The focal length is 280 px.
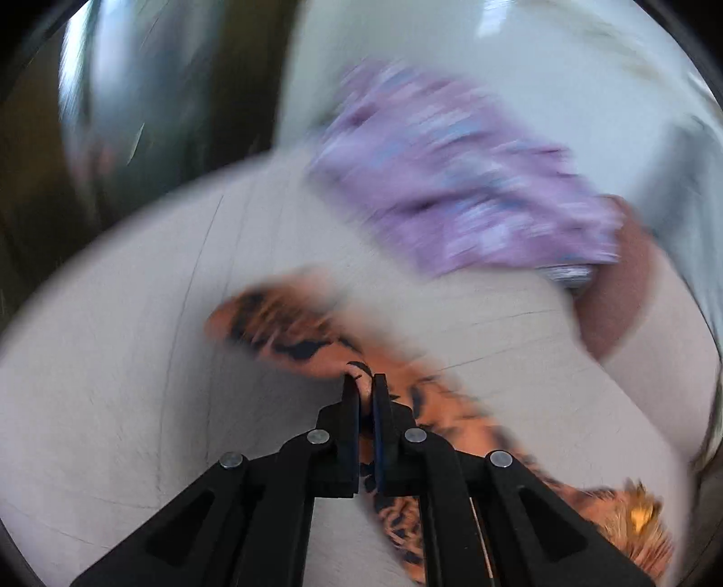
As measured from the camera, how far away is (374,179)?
286mm

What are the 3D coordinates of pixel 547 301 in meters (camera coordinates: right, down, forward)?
(0.281, -0.013, 0.351)

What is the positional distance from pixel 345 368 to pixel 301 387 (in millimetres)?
85

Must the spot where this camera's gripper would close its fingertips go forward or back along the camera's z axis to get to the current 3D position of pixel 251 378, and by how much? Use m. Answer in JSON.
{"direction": "forward", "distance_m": 0.062}

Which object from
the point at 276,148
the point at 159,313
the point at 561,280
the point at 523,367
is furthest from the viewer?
the point at 276,148

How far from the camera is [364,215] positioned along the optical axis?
0.299m

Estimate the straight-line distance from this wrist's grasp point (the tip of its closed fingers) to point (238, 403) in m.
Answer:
0.104

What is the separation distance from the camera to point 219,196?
313 millimetres

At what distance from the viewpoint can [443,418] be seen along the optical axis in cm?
14.0

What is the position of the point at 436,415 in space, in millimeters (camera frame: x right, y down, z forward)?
(41, 57, 139)

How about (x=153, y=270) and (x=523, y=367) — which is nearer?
(x=153, y=270)

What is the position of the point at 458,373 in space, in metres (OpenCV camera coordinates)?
(0.091, 0.058, 0.240)

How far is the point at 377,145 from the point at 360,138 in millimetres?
26

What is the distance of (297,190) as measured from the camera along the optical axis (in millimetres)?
344

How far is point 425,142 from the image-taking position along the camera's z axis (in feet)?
0.950

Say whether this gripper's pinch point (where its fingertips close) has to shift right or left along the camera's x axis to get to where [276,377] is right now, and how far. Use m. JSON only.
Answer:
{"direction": "left", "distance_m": 0.062}

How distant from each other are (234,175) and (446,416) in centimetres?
40.6

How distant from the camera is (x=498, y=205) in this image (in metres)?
0.285

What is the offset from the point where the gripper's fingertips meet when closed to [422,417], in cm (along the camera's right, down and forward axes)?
(3.3, 2.1, 0.6)

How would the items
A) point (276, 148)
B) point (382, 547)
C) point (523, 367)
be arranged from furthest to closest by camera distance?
point (276, 148)
point (523, 367)
point (382, 547)

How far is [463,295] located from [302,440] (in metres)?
0.264

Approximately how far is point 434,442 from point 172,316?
0.744ft

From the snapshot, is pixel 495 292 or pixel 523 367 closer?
pixel 523 367

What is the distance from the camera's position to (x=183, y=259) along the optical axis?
241mm

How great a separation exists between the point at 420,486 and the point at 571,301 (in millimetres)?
445

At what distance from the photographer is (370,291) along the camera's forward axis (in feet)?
0.889

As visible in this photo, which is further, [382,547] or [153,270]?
[153,270]
